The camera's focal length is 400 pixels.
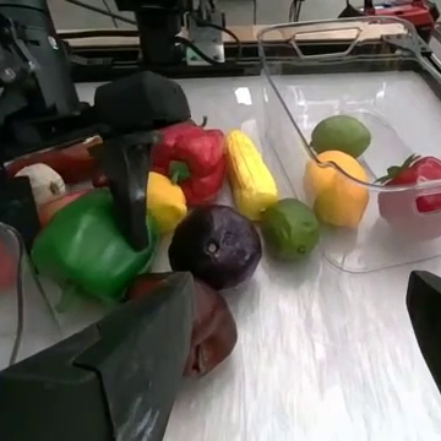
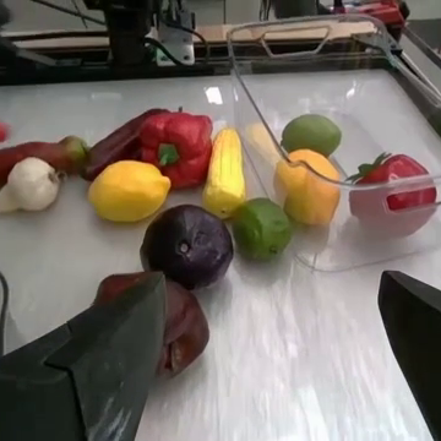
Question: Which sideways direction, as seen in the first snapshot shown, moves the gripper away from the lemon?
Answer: left

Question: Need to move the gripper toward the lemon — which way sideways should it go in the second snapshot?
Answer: left

